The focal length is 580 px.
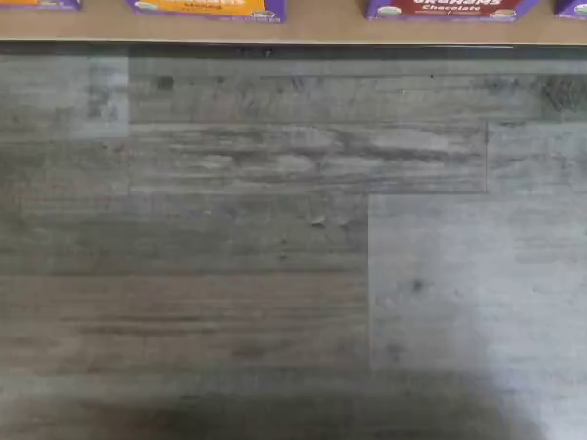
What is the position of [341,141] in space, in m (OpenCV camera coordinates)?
(0.050, -0.082, 0.612)

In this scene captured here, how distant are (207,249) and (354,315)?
169 mm

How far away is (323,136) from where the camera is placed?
24.08 inches

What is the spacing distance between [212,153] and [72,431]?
324 mm

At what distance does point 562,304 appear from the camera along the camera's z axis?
61.3 centimetres

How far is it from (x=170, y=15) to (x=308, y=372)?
1.231 feet

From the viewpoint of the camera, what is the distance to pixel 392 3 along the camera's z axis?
497mm

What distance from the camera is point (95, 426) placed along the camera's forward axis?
60.8cm

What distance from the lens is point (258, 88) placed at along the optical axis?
2.005 feet

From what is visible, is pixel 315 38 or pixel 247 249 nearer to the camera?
pixel 315 38

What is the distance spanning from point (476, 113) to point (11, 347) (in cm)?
54.0

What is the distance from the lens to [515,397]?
2.009 feet

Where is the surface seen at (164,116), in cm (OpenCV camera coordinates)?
(-13.4, -10.7, 61.0)

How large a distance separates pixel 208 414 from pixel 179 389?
0.040 metres

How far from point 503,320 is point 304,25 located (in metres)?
0.360

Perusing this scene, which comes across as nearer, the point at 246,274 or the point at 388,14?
the point at 388,14

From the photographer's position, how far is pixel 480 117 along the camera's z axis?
2.011ft

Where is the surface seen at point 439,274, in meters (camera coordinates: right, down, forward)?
(0.153, 0.057, 0.612)

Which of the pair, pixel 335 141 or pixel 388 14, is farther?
pixel 335 141

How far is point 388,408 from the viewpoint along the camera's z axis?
24.05 inches

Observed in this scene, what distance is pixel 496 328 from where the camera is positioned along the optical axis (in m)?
0.613
